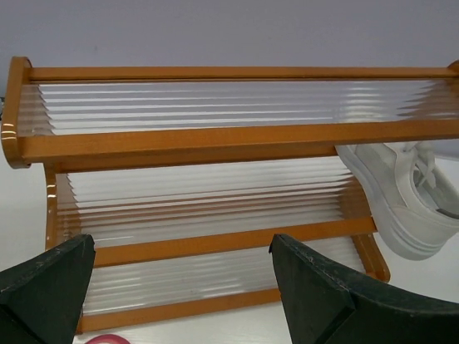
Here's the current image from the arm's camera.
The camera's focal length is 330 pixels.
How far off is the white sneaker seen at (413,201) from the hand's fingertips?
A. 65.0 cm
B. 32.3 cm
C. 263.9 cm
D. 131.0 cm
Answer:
B. 32.3 cm
